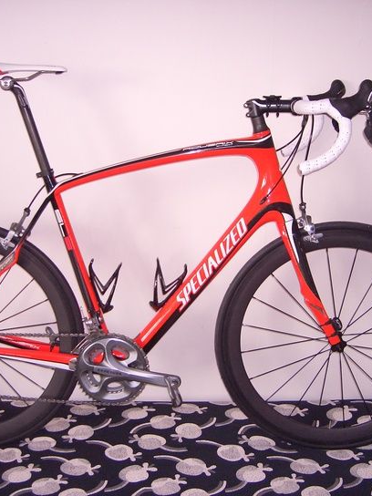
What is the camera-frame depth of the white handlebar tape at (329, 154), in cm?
181.4
